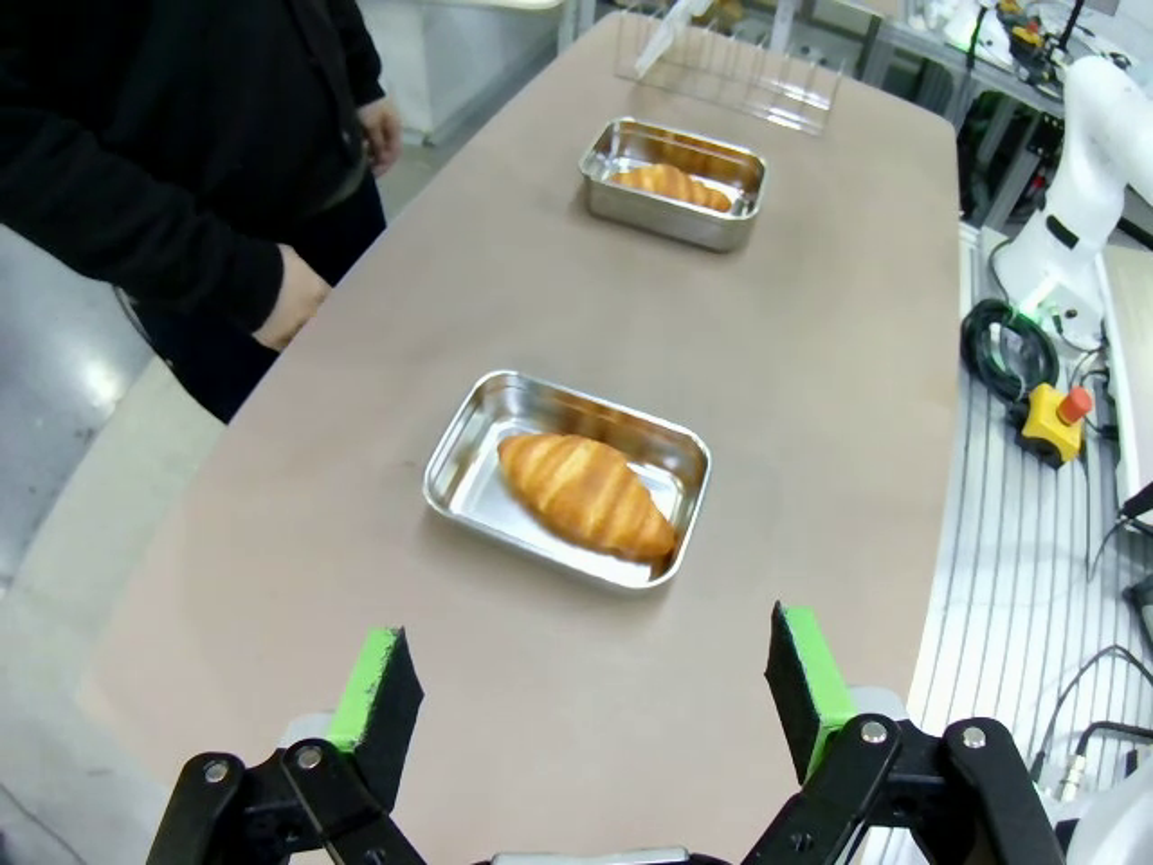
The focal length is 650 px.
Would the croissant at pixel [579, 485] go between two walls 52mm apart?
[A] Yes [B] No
[B]
